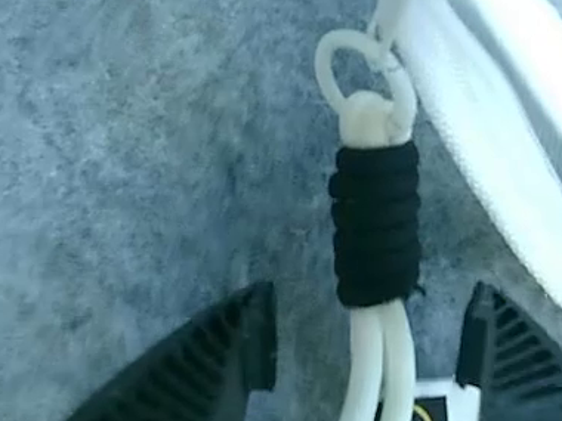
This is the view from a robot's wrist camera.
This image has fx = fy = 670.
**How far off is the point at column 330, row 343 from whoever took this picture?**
14.9 cm

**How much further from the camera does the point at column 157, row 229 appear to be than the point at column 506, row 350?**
4.9 cm

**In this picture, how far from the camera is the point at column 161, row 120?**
16.2 cm

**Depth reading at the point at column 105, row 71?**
16.5 cm

